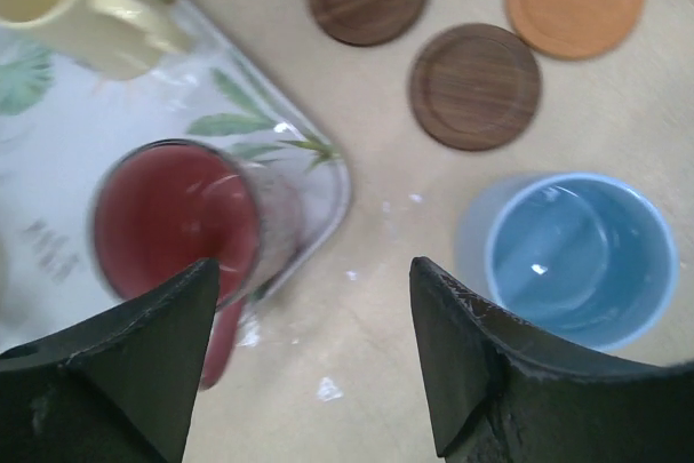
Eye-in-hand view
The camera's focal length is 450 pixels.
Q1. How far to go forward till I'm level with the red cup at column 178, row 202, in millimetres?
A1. Around 104 mm.

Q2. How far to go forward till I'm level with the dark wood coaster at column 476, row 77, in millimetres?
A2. Around 184 mm.

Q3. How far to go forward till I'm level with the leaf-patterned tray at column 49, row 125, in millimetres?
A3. Around 197 mm.

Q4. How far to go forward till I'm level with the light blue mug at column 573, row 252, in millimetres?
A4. Around 87 mm.

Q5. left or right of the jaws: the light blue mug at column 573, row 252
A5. Right.

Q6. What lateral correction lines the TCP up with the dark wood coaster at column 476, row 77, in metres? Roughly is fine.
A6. Right 0.11 m.

